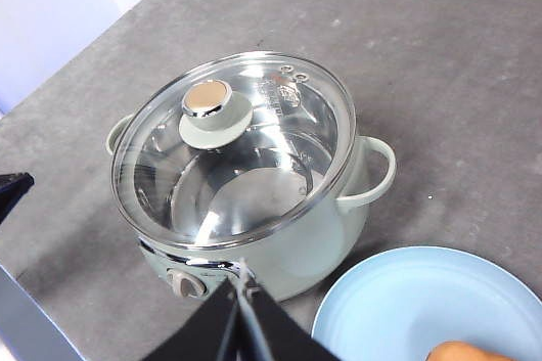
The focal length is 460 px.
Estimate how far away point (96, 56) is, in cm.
85.0
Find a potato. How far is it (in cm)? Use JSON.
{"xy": [455, 360], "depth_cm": 34.5}
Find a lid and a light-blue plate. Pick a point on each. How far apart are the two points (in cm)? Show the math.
Lid: pixel (213, 173), depth ≈ 53.9 cm
Light-blue plate: pixel (406, 301), depth ≈ 43.2 cm
Difference across the image ≈ 22.5 cm
Depth difference = 53.9 - 43.2 = 10.7 cm
Straight-line distance = √(difference across the image² + depth difference²) = √(22.5² + 10.7²) = 24.9 cm
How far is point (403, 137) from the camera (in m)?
0.546
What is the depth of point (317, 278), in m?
0.441
